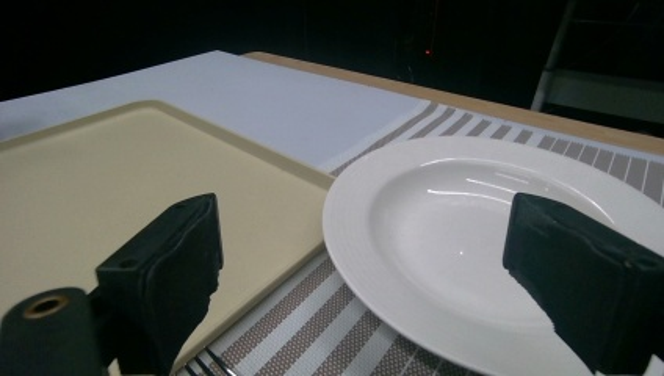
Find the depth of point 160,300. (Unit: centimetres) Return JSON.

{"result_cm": 6.3}

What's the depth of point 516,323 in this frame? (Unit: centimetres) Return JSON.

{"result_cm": 18.5}

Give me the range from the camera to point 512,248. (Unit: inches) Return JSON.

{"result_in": 3.6}

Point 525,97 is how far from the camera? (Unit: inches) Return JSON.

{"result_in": 62.1}

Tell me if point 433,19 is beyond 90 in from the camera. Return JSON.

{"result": false}

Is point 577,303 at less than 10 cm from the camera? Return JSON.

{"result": true}

